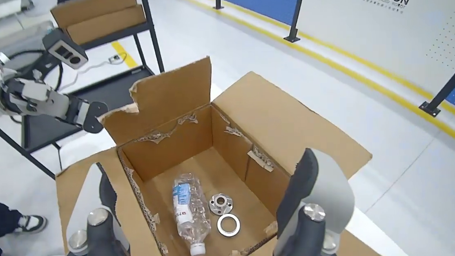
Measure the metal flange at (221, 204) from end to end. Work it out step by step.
Real span ≈ 5.5 cm
Endpoints: (208, 204), (233, 204)
Span in pixels = 233 - 208 = 25 px
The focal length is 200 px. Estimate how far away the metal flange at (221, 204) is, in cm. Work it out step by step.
Depth = focal length × real span / span in pixels = 200 × 5.5 / 25 = 44.0 cm
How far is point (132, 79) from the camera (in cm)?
108.6
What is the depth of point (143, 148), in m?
0.433
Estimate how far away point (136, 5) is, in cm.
76.0
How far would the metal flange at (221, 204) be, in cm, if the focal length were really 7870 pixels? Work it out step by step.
Depth = focal length × real span / span in pixels = 7870 × 5.5 / 25 = 1731.4 cm
